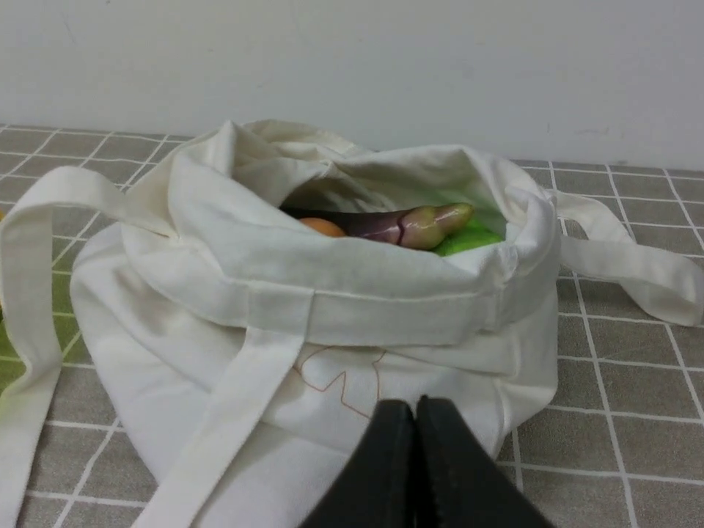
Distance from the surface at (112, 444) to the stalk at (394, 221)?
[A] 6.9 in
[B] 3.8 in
A
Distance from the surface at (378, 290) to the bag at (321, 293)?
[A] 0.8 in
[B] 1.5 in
A
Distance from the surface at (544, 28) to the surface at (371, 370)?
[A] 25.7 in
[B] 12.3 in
B
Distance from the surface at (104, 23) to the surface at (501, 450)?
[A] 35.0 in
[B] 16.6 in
B
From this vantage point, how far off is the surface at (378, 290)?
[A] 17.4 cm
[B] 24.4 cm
B
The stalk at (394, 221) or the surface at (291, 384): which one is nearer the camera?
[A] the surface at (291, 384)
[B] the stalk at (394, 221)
A
